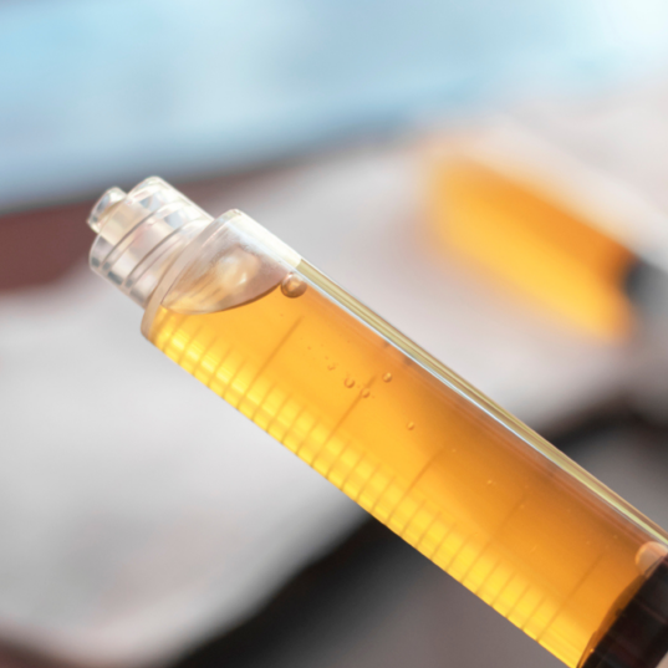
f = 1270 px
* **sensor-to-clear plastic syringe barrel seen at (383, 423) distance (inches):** 4.1
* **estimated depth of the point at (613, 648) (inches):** 4.2
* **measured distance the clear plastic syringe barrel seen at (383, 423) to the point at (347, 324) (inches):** 0.4
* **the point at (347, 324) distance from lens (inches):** 4.2
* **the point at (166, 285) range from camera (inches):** 4.1
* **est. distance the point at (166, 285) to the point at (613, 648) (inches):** 1.9
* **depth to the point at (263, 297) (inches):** 4.2
